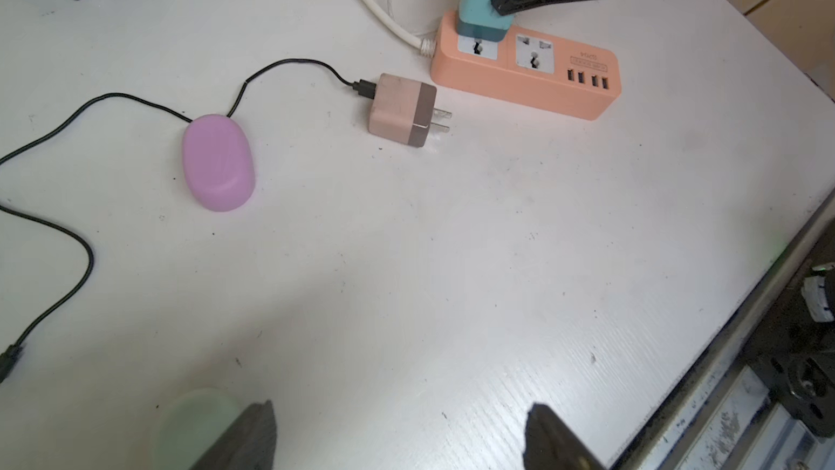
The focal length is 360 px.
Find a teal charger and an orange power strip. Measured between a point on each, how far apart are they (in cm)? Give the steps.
Teal charger: at (482, 24), depth ≈ 28.0 cm
Orange power strip: at (536, 69), depth ≈ 29.1 cm
Gap in the image plane ≈ 5.4 cm
Depth gap = 29.1 - 28.0 = 1.1 cm
Straight-line distance = √(gap in the image plane² + depth gap²) = √(5.4² + 1.1²) = 5.5 cm
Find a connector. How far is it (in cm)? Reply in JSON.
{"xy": [7, 359], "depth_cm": 19.1}
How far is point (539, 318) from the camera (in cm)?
25.4
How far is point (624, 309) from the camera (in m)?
0.268
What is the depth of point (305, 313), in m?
0.229
